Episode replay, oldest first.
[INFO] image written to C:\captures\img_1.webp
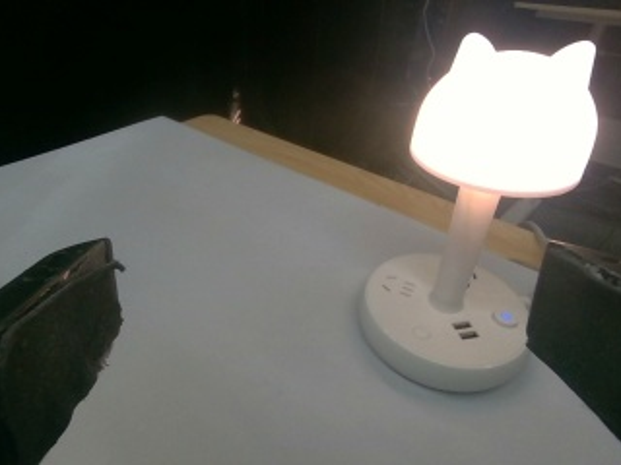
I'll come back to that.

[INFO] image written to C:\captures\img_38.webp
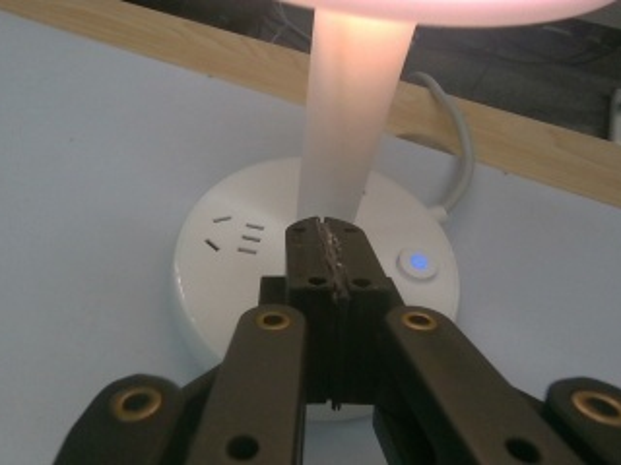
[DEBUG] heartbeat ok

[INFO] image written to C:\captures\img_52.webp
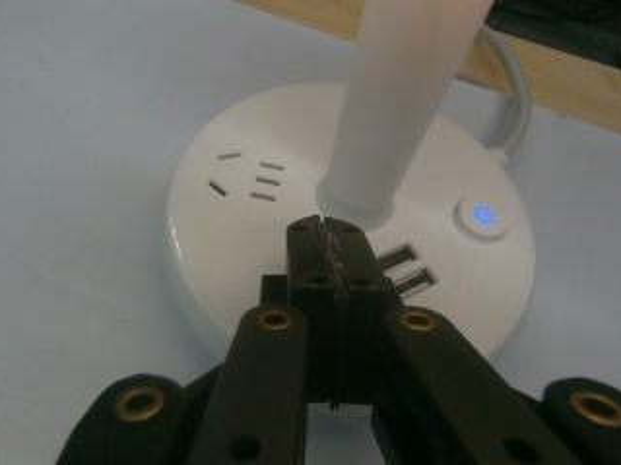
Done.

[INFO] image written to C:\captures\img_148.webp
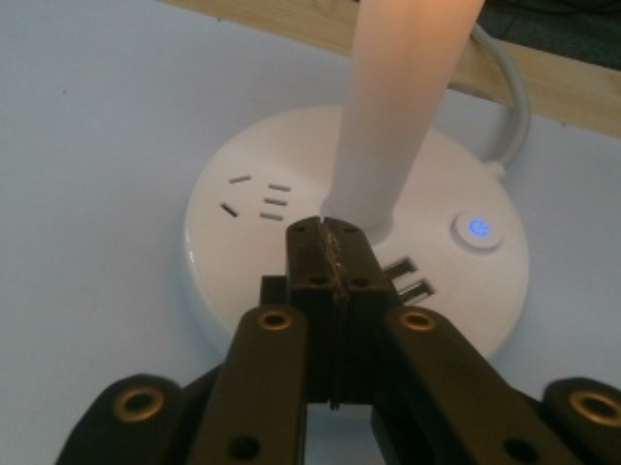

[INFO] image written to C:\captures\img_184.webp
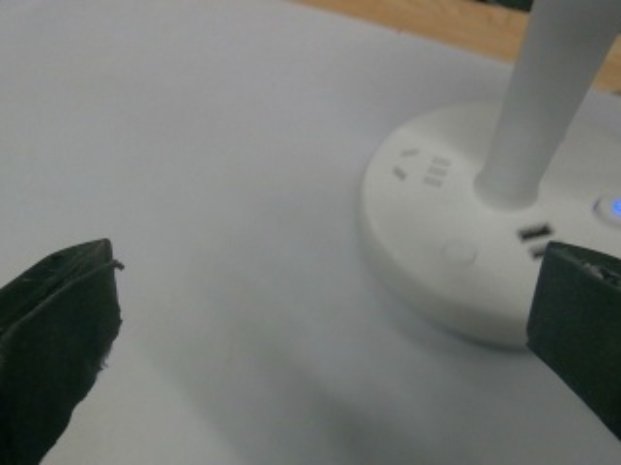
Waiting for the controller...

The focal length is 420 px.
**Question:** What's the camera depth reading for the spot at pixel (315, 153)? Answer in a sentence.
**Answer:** Relative to the camera, the spot at pixel (315, 153) sits at a depth of 24.1 cm.

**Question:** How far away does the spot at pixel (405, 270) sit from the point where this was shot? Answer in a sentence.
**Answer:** The range from the camera to the spot at pixel (405, 270) is 16.4 cm.

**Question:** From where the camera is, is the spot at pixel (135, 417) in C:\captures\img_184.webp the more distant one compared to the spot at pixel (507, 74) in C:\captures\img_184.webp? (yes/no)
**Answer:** No

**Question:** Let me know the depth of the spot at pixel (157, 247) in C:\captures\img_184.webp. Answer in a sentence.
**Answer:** The z-distance from the camera to the spot at pixel (157, 247) in C:\captures\img_184.webp is 21.1 cm.

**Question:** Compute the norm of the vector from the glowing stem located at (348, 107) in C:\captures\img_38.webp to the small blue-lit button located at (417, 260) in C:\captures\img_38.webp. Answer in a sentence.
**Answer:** The glowing stem located at (348, 107) in C:\captures\img_38.webp and the small blue-lit button located at (417, 260) in C:\captures\img_38.webp are 8.7 cm apart.

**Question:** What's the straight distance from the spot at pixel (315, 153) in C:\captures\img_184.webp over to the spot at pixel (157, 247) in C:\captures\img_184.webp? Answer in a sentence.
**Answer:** The spot at pixel (315, 153) in C:\captures\img_184.webp and the spot at pixel (157, 247) in C:\captures\img_184.webp are 10.1 cm apart.

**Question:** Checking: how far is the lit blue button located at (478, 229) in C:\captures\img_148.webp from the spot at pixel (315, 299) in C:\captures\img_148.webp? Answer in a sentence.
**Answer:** Measured point to point, the lit blue button located at (478, 229) in C:\captures\img_148.webp and the spot at pixel (315, 299) in C:\captures\img_148.webp are 8.7 cm apart.

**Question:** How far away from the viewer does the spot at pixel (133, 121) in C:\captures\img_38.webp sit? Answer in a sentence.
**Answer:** The estimated depth of the spot at pixel (133, 121) in C:\captures\img_38.webp from the camera is 25.1 cm.

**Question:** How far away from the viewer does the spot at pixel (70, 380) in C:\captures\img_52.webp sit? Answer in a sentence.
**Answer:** The scene depth at the spot at pixel (70, 380) in C:\captures\img_52.webp is 11.9 cm.

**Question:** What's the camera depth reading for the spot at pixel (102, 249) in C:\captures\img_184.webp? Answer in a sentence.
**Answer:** Relative to the camera, the spot at pixel (102, 249) in C:\captures\img_184.webp sits at a depth of 8.1 cm.

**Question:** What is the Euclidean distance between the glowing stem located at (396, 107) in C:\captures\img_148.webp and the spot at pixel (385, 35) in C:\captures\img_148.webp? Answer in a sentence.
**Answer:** From the glowing stem located at (396, 107) in C:\captures\img_148.webp to the spot at pixel (385, 35) in C:\captures\img_148.webp it is 1.6 cm.

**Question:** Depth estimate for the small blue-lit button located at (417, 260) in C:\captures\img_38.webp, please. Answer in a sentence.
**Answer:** Measured from the camera, the small blue-lit button located at (417, 260) in C:\captures\img_38.webp is 17.2 cm away.

